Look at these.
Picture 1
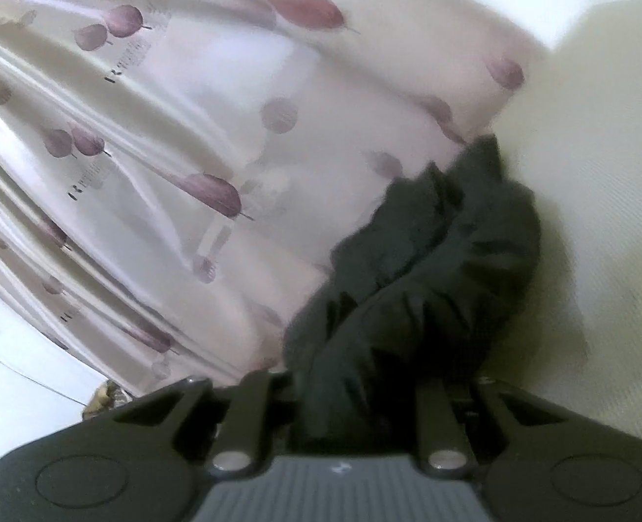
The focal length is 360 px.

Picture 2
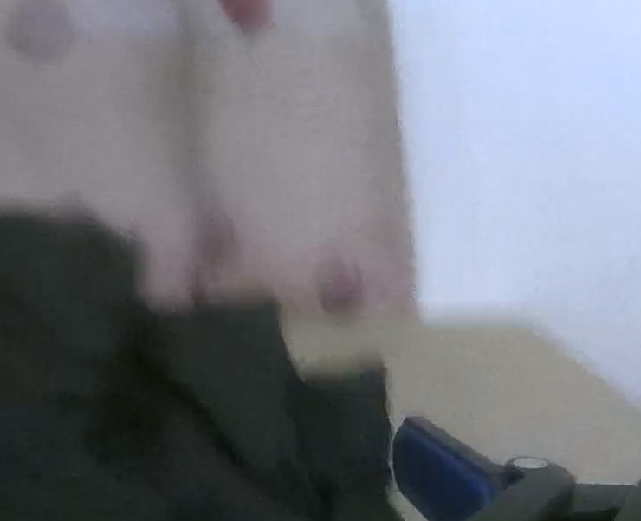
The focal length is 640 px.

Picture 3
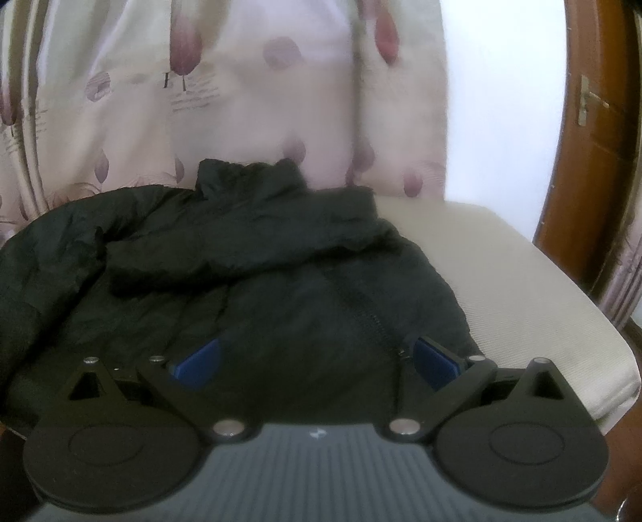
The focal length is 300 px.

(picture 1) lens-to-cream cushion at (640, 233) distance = 18.2 cm
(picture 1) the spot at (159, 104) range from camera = 68.8 cm
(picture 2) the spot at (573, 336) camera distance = 78.3 cm
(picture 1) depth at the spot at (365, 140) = 67.2 cm
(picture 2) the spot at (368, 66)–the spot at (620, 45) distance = 33.4 cm
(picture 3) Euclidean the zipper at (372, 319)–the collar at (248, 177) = 46.1 cm
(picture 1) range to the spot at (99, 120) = 67.6 cm
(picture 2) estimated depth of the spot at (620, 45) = 70.6 cm
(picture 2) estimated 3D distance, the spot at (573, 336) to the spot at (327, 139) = 40.5 cm
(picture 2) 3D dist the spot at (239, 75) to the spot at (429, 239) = 27.6 cm
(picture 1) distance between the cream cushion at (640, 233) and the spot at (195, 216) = 86.8 cm
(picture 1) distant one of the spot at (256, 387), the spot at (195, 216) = the spot at (195, 216)
